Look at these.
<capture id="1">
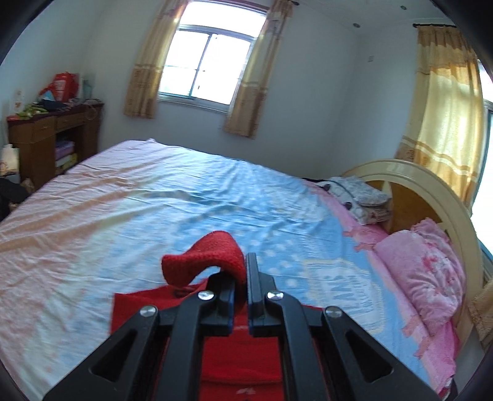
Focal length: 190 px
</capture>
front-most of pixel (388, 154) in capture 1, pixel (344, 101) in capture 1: pixel (388, 154) in capture 1
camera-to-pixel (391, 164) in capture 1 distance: 107 cm
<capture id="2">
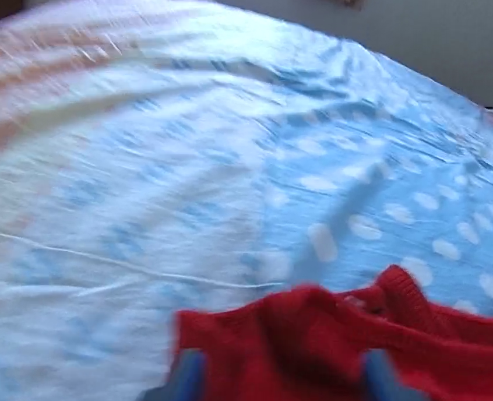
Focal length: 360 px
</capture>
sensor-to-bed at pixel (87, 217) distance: 22 cm
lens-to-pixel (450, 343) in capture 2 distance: 18 cm
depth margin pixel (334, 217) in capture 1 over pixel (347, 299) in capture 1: 48 cm
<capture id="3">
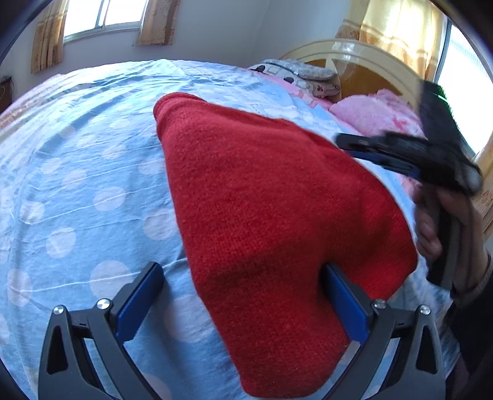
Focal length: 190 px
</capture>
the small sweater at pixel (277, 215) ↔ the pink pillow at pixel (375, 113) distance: 78 cm
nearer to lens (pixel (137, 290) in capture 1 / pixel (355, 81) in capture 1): pixel (137, 290) in capture 1
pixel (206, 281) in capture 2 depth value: 20 cm
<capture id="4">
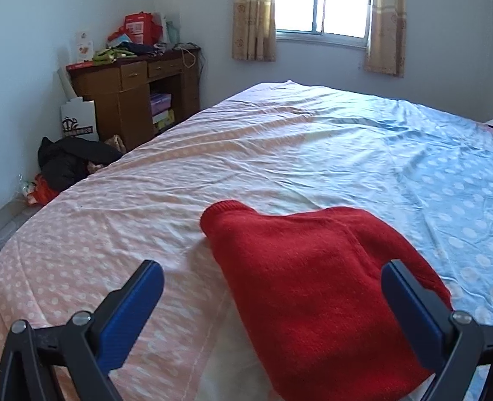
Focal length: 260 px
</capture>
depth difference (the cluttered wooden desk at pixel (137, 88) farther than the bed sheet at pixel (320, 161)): 102 cm
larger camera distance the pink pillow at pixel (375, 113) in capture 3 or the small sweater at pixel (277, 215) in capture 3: the pink pillow
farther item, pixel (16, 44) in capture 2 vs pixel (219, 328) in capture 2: pixel (16, 44) in capture 2
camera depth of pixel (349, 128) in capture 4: 72 cm
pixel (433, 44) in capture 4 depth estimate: 148 cm
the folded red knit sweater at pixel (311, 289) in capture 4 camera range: 21 cm
